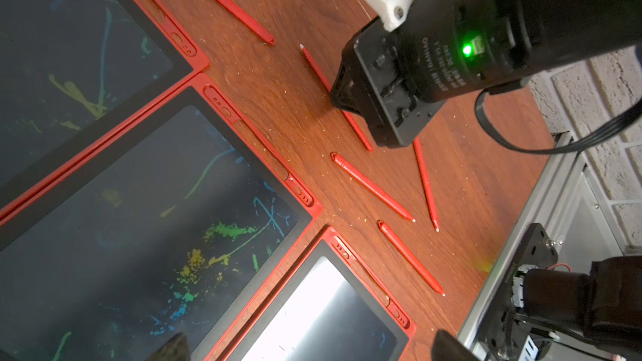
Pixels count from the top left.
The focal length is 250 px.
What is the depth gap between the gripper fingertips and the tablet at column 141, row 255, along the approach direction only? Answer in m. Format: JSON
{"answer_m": 0.069}
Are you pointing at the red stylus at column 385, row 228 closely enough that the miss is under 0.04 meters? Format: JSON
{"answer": false}
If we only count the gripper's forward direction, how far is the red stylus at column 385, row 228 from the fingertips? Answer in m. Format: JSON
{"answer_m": 0.147}
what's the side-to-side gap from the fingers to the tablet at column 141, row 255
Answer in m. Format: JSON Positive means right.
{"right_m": -0.115}
